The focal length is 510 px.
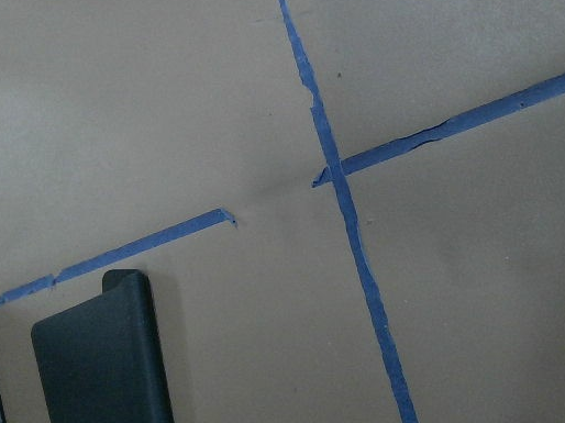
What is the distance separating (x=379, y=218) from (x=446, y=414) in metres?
0.12

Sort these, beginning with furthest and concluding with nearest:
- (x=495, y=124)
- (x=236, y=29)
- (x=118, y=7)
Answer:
1. (x=118, y=7)
2. (x=236, y=29)
3. (x=495, y=124)

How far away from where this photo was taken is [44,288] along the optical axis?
1.452 ft

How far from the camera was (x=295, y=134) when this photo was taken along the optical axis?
1.093ft

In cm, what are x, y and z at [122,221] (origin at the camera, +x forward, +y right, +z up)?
(40.2, -12.4, -0.7)

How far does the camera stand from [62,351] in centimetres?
42.6

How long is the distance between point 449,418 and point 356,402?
2.18 inches

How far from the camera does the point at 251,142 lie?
1.144 ft

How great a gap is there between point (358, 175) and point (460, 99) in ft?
0.24

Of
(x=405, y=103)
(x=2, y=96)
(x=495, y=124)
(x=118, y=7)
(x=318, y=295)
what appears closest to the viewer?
(x=495, y=124)

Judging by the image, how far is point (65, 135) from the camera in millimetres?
432

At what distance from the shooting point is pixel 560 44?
261 millimetres

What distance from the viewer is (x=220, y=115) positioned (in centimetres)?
36.1

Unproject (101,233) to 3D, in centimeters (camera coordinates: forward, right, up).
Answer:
(41.3, -14.3, -1.7)

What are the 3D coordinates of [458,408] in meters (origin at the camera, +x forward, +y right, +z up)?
(0.286, 0.099, -0.111)

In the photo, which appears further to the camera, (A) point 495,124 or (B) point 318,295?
(B) point 318,295

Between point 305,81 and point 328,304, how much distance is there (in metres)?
0.14

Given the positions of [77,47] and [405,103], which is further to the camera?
[77,47]

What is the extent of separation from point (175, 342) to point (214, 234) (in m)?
0.09

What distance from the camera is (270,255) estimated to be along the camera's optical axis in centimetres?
34.2

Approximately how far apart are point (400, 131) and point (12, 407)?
16.05 inches

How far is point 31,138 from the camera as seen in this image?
0.45m

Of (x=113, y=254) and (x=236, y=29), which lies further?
(x=113, y=254)
